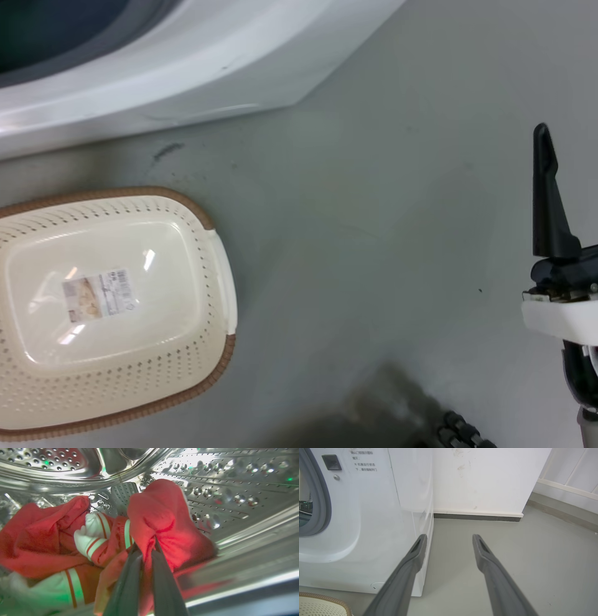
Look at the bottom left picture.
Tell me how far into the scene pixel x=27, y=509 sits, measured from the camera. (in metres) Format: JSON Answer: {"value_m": 0.171}
